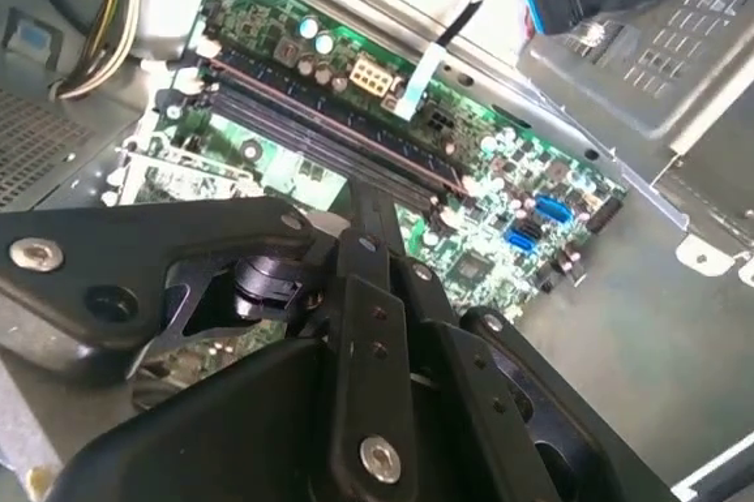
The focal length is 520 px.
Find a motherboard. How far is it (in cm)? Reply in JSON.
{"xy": [328, 90], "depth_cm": 25.1}
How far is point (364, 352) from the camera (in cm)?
8.0
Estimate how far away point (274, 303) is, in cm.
11.0
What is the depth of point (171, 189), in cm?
28.6
